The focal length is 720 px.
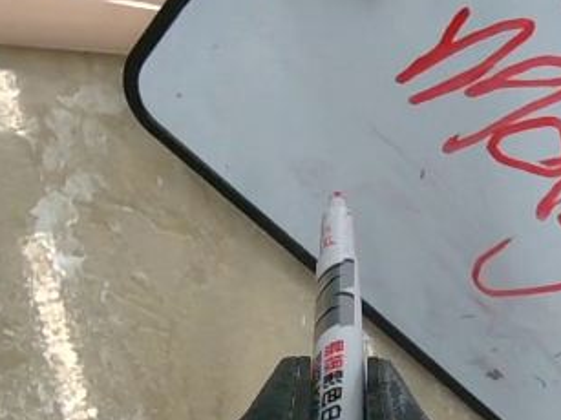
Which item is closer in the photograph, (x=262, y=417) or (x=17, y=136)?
(x=262, y=417)

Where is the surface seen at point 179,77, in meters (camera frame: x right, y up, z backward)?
(-0.034, 0.045, -0.257)

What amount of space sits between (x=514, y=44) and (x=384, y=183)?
0.212 feet

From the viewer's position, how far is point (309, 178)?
26.4cm

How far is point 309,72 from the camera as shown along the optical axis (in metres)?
0.245

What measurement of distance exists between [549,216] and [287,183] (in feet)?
0.310

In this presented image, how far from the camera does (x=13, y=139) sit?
12.09 inches

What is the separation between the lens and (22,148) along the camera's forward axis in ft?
1.007

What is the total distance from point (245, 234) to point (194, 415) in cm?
7.9

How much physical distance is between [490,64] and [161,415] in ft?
0.617

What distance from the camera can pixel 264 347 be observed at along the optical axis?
0.304 metres

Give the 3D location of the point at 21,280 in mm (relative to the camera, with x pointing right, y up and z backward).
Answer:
(-105, -29, -300)

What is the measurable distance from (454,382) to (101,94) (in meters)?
0.191

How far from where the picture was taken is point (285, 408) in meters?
0.110

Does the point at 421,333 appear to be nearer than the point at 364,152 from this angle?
No

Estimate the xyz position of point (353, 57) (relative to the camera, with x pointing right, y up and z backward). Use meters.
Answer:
(0.024, 0.049, -0.239)

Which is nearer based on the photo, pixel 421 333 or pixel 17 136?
pixel 421 333

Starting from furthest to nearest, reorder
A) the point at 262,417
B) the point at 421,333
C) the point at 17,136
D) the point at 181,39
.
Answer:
the point at 17,136 → the point at 421,333 → the point at 181,39 → the point at 262,417

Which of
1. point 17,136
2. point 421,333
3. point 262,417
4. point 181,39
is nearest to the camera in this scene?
point 262,417

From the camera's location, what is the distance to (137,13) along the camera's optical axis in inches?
11.28

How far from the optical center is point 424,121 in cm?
24.4

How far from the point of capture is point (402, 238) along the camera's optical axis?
267mm

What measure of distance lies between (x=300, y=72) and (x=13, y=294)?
15.0 centimetres
